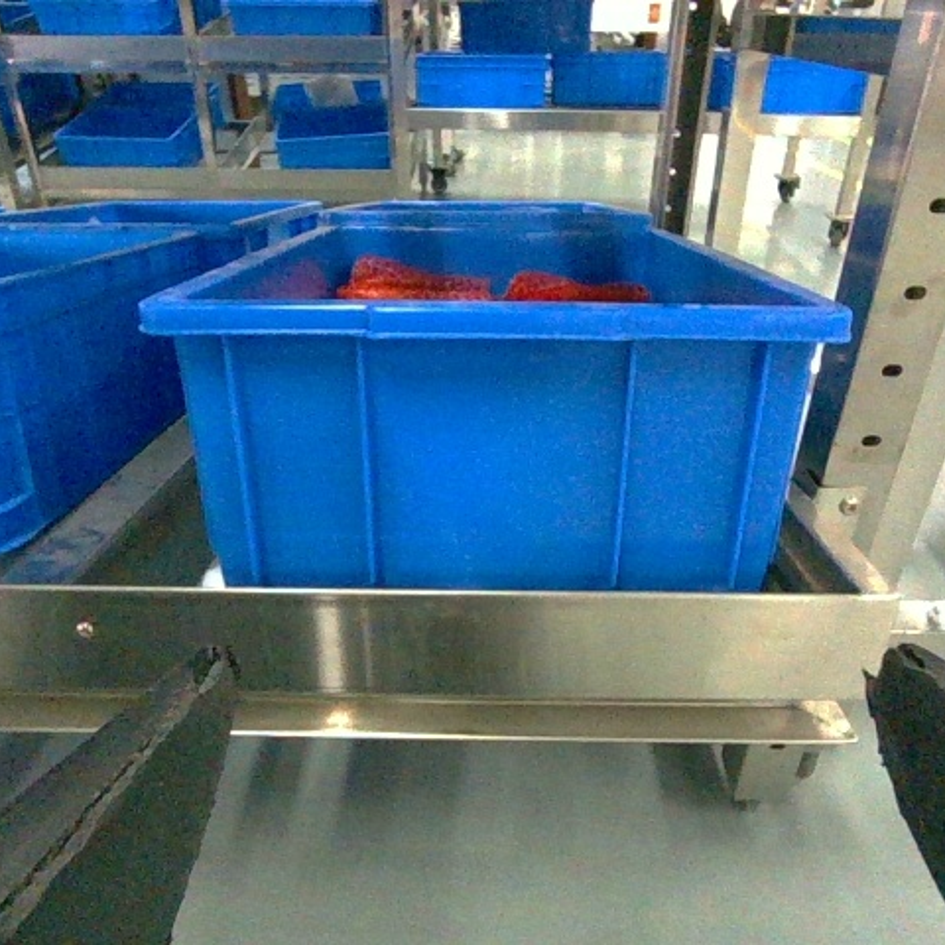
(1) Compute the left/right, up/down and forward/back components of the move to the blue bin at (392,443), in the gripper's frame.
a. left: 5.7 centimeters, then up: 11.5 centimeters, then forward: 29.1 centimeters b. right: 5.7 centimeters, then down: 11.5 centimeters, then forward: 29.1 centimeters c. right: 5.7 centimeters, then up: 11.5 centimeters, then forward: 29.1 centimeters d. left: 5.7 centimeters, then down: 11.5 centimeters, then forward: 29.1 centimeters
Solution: d
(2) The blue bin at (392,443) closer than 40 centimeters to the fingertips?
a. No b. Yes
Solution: b
